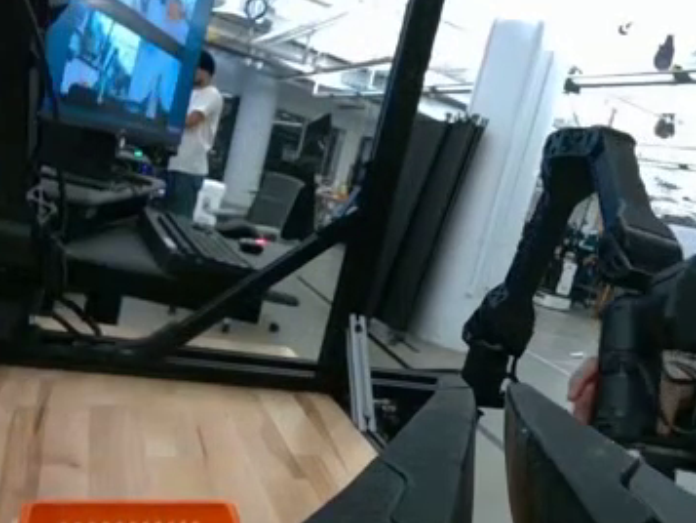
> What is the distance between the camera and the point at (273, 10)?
The camera is 433.6 centimetres from the point at (273, 10).
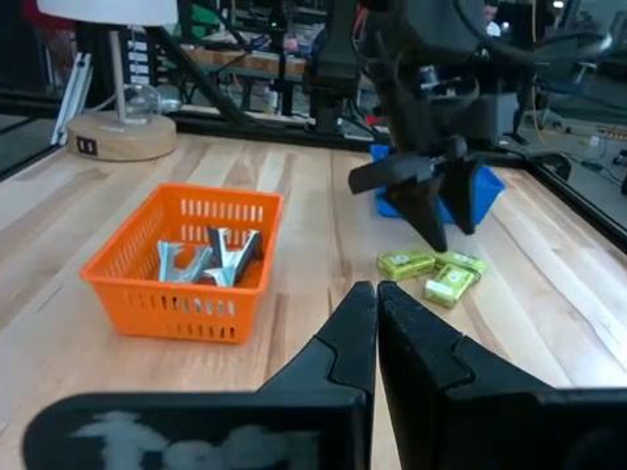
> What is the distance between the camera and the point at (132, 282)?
The camera is 27.8 centimetres from the point at (132, 282).
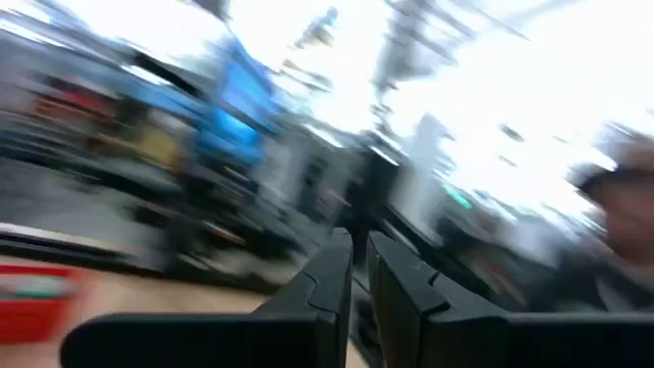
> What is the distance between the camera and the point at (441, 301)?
The camera is 6.2 centimetres from the point at (441, 301).
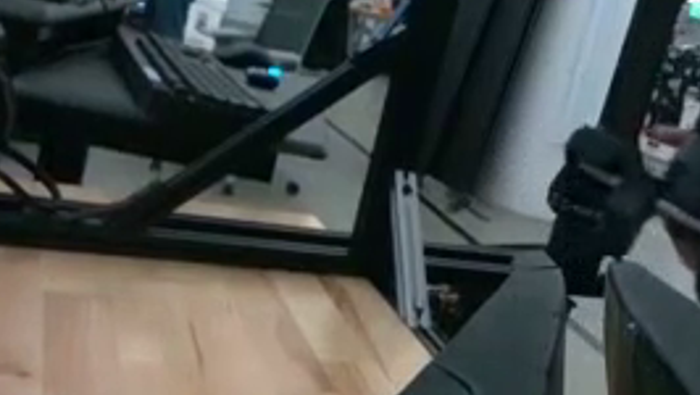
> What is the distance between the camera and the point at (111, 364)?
The camera is 51.2 centimetres from the point at (111, 364).
